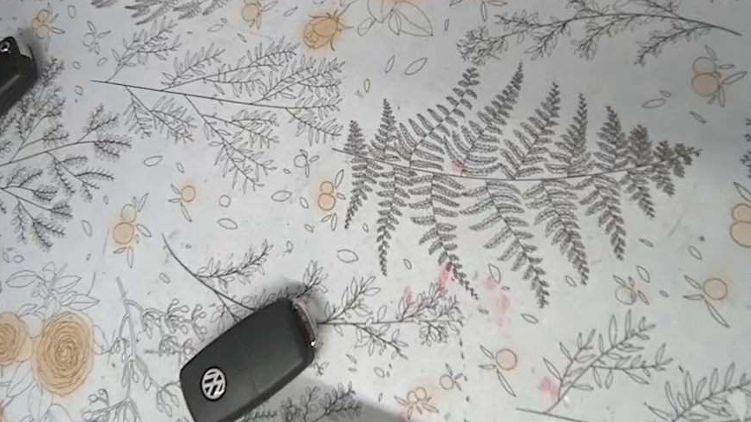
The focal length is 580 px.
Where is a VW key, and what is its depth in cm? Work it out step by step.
Location: (252, 375)
Edge pixels: (188, 409), (308, 318)
Apparent size = sqrt((308 - 188)^2 + (409 - 318)^2) = 151 px
Real size: about 6.8 cm
Depth = focal length * real size / apparent size = 580 * 6.8 / 151 = 26.1 cm
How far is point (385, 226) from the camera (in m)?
0.28
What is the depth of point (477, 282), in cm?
26.1
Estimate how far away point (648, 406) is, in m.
0.23
